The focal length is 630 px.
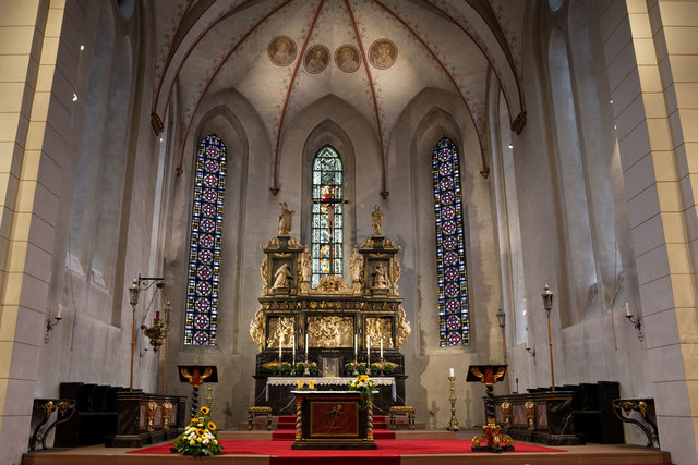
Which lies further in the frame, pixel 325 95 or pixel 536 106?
pixel 325 95

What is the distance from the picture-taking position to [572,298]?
539 inches

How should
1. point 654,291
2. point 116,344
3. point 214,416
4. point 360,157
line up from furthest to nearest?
point 360,157 > point 214,416 > point 116,344 > point 654,291

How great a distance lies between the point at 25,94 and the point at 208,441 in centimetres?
566

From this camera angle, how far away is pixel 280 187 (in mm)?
21375

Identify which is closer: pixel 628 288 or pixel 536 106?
pixel 628 288

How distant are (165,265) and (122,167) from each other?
4.88 meters

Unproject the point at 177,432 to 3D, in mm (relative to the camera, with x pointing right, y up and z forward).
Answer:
(-3882, -4536, 14164)

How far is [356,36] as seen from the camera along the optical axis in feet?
67.7

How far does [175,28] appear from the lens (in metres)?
16.6

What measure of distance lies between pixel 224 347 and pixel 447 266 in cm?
750

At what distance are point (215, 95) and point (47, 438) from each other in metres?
13.4

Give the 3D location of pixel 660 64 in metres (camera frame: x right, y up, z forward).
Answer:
(4.61, 2.49, 9.28)

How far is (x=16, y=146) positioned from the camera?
8844 millimetres

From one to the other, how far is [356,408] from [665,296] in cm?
518

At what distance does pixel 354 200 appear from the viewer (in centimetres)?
2141

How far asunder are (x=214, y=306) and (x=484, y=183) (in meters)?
9.42

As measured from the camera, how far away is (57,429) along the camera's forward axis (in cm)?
1091

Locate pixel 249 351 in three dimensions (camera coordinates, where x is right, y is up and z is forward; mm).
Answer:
(-3065, -3652, 19250)

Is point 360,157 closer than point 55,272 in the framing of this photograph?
No

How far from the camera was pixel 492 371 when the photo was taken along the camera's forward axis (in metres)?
11.6

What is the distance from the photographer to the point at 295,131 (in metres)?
22.2

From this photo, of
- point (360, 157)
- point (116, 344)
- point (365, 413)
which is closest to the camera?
point (365, 413)
